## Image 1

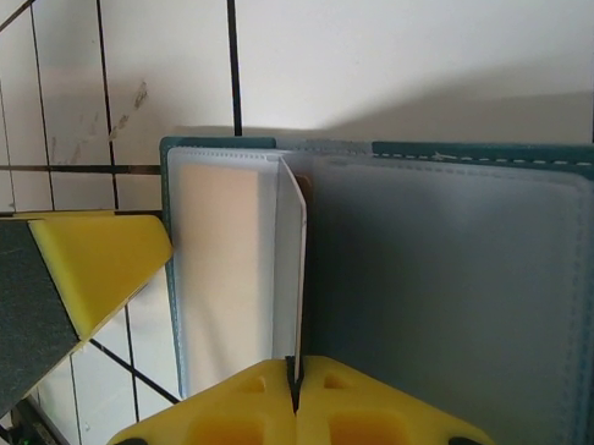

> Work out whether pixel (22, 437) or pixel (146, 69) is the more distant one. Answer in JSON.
{"estimate": "pixel (22, 437)"}
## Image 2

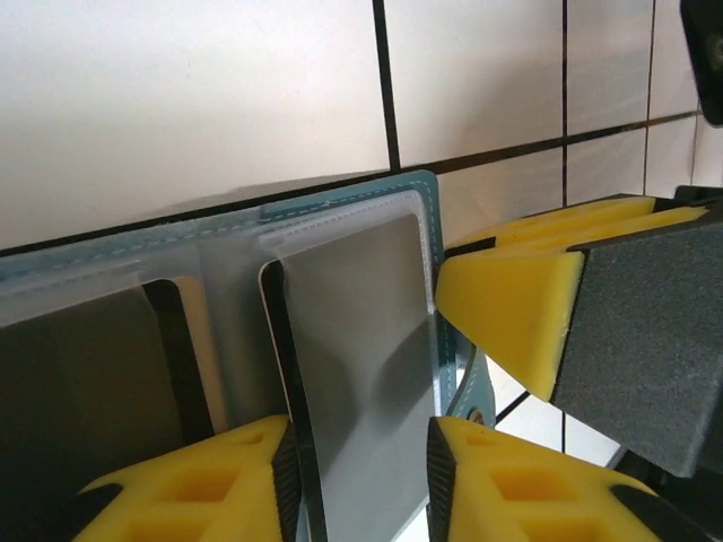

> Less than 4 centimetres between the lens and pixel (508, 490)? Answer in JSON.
{"estimate": false}
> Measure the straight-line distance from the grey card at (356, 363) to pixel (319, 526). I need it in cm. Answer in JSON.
{"estimate_cm": 4.0}
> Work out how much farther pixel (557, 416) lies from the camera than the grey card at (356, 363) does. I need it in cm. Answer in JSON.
{"estimate_cm": 10.2}
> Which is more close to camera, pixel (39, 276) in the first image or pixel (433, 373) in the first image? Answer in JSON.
{"estimate": "pixel (433, 373) in the first image"}
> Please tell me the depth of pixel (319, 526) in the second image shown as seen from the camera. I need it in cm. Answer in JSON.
{"estimate_cm": 10.7}
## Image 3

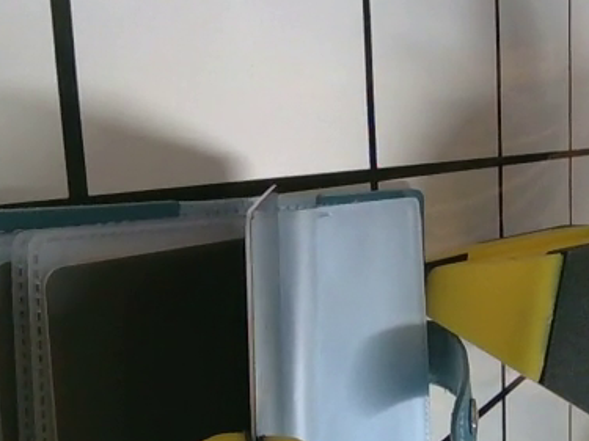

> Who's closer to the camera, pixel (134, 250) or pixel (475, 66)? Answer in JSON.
{"estimate": "pixel (134, 250)"}
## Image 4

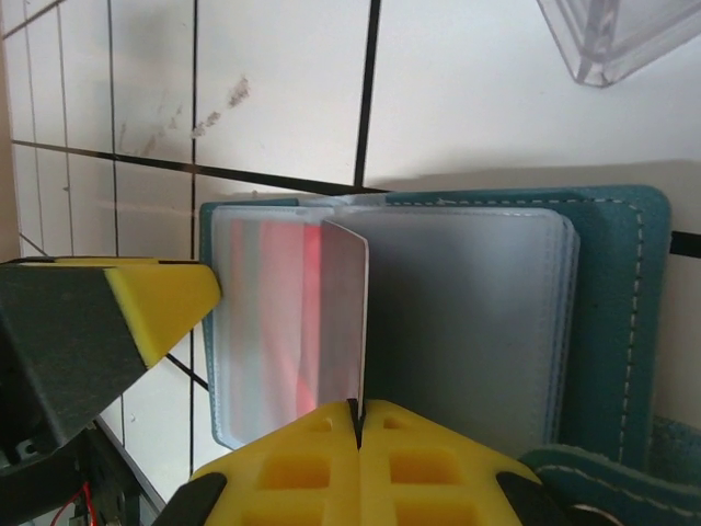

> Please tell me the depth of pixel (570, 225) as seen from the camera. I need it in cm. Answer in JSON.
{"estimate_cm": 7.9}
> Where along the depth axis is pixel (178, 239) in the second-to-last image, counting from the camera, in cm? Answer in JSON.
{"estimate_cm": 11.2}
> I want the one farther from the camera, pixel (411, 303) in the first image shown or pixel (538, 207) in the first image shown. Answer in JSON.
{"estimate": "pixel (411, 303) in the first image shown"}
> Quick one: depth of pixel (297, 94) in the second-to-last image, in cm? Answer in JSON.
{"estimate_cm": 15.7}
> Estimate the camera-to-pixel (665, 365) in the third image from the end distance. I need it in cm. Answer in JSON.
{"estimate_cm": 9.3}
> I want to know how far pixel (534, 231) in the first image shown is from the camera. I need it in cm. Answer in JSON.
{"estimate_cm": 7.9}
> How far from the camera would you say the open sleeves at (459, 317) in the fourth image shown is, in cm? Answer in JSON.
{"estimate_cm": 9.6}
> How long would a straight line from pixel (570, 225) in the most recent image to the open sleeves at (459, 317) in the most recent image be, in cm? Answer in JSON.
{"estimate_cm": 3.0}
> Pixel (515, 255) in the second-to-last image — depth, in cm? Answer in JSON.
{"estimate_cm": 18.4}
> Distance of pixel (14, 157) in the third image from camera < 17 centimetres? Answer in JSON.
{"estimate": true}
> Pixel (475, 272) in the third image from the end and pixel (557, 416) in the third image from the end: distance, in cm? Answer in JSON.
{"estimate_cm": 13.9}
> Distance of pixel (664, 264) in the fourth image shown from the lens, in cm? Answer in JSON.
{"estimate_cm": 7.3}
